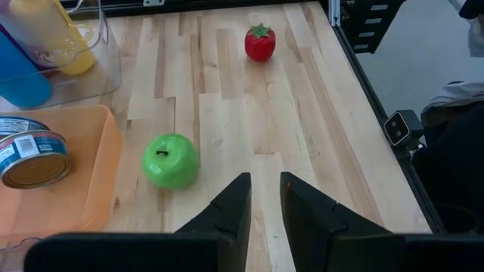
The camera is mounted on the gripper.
[request] Tell me if the red strawberry would slide into a 24 millimeters opening without touching the sides.
[reply] nope
[request] the green apple, width
Roughly is fine.
[reply] 76 millimeters
[request] how far away is the green apple at pixel 170,157 from the tin can at pixel 34,159
Roughly is fine.
[reply] I'd say 183 millimeters.
[request] Now find how far the orange tray at pixel 63,207 is from the red strawberry at pixel 259,36. Roughly is fine.
[reply] Looks like 438 millimeters.
